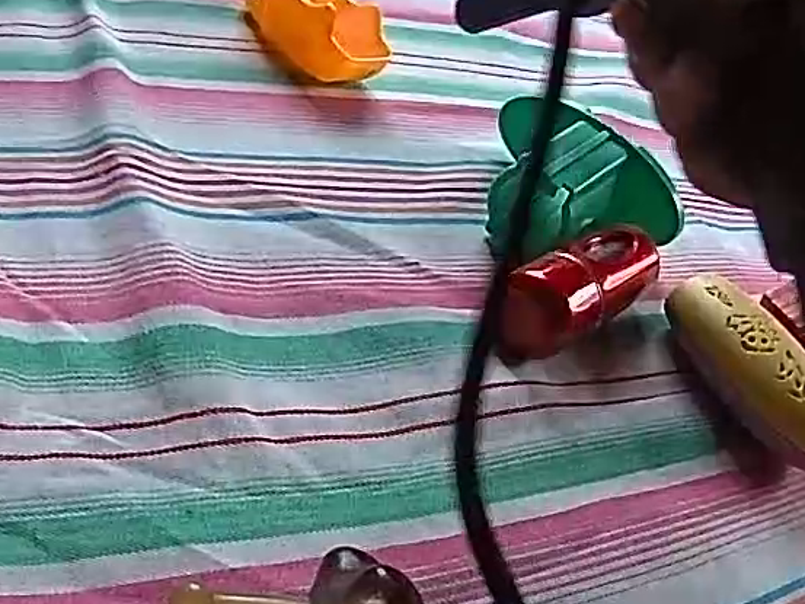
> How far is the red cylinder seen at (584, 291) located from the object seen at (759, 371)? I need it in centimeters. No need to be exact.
6 cm
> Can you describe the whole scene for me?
Several small objects are scattered on a cloth with pink, green, white and blue stripes, including an orange item at the top, a green plastic-looking piece, a shiny red cylinder-like object and a yellowish one with dark markings. A dark cable runs down through the view, and a dark, blurry shape fills the upper right corner.
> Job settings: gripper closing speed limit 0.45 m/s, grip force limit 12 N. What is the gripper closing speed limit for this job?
The gripper closing speed limit is 0.45 m/s.
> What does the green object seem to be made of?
It seems to be made of plastic.
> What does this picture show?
It shows a handful of colorful small objects lying on a striped cloth, with a dark cable crossing in front of them.
